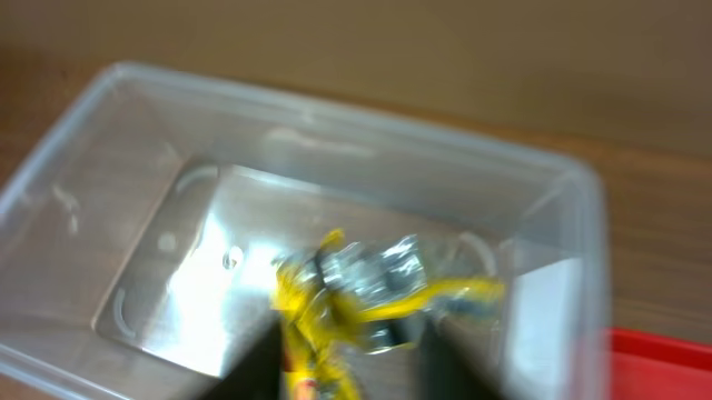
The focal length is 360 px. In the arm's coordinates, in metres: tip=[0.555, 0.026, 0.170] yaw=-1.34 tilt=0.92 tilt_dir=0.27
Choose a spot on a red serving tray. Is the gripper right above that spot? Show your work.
Red serving tray: at (661, 365)
Going straight down, the gripper lands at: (367, 361)
Offset right in the image ≈ 0.196 m
Offset up in the image ≈ -0.003 m
Image right, in the arm's axes = (cos(yaw), sin(yaw)) = (cos(-1.34), sin(-1.34)) = (0.229, -0.973)
Image up, in the arm's axes = (-sin(yaw), cos(yaw)) = (0.973, 0.229)
Move = offset right × image right + offset up × image up = 0.196 × (0.229, -0.973) + (-0.003) × (0.973, 0.229) = (0.042, -0.191) m
New position = tip + move = (0.555, 0.026) + (0.042, -0.191) = (0.597, -0.165) m
Distance to move = √(0.042² + (-0.191)²) = 0.196 m
Lined up (within 0.02 m)? 0.196 ≥ 0.02, so no
